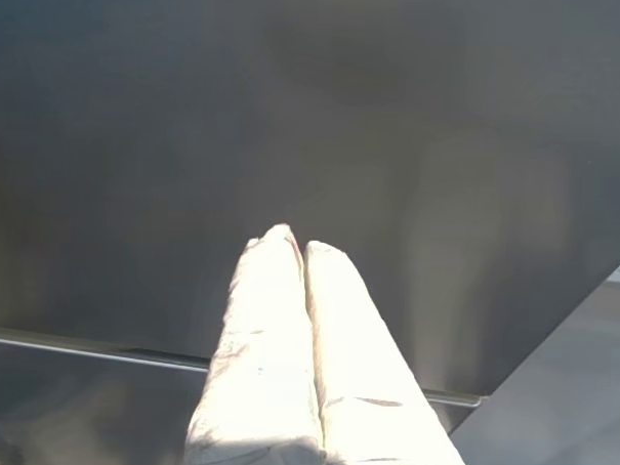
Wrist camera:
So how far away from us is the point at (223,181) in this picture in metres? 0.219
Which sits further from the lens, the point at (164,117) or the point at (31,213)? point at (31,213)
Is the point at (422,217) nearer to the point the photo was taken from than the point at (1,91)? Yes or no? No
Tell me the distance from the viewpoint to the point at (519,140). I need it in metres. 0.198
how far apart the point at (164,117) and the point at (31,213)
I need it in metres. 0.079
Tell me how far into the scene the point at (365,122) sits, measured from the camera. I need it in metres. 0.196
what's the real distance the point at (365,122) to the point at (519,140)
I need it in metres. 0.043
